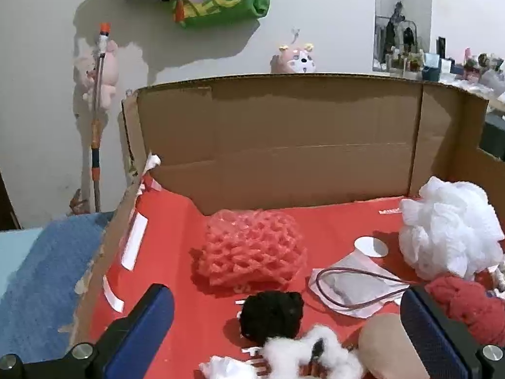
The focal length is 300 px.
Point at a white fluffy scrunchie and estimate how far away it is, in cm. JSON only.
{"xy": [309, 369], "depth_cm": 15.5}
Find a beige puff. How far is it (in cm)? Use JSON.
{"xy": [391, 357], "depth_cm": 14.5}
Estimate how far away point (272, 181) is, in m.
0.300
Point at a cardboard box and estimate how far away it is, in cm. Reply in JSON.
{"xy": [288, 128], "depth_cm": 27.6}
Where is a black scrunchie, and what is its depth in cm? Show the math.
Location: (270, 314)
Endpoints: (239, 324), (303, 308)
Apparent size = sqrt((303 - 239)**2 + (324 - 308)**2) = 66 px
Real size ~ 3.9 cm
Distance from the camera = focal length * real size / apparent size = 300 * 3.9 / 66 = 17.7 cm
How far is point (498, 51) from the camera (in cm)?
117.2
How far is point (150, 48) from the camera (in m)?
0.913
